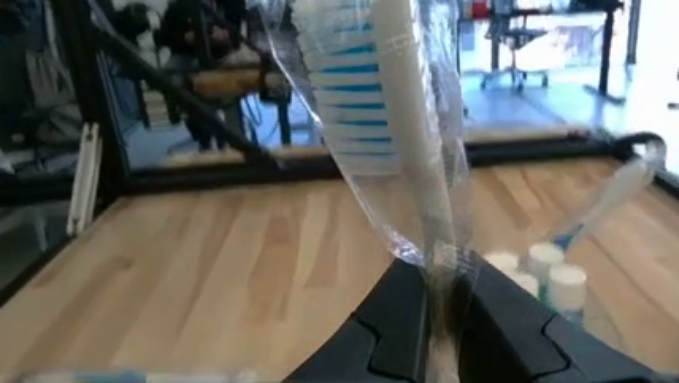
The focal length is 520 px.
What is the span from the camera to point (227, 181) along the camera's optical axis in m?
0.751

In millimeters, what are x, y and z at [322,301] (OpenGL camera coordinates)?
(-14, -98, -471)

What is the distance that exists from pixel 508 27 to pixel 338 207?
4099 mm

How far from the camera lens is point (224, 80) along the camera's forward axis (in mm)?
1698

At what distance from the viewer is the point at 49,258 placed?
0.604 metres

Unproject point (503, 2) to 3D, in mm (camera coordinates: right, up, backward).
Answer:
(1400, 1610, -4267)

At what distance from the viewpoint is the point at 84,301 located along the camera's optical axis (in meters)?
0.515

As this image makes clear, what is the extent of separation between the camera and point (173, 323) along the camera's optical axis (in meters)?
0.466

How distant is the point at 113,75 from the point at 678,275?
72.8 centimetres

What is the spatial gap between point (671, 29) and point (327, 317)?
185.21 inches

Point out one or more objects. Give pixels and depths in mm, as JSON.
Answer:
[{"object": "wrapped toothbrush", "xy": [384, 83], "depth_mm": 90}]

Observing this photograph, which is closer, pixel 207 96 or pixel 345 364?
pixel 345 364

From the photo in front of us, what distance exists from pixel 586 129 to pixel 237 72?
1198mm

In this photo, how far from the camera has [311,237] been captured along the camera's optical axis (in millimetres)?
588

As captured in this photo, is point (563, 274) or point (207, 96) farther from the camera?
point (207, 96)

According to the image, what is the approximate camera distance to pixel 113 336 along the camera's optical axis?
17.96 inches

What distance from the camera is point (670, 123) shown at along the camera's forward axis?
10.740ft

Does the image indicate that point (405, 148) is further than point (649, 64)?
No
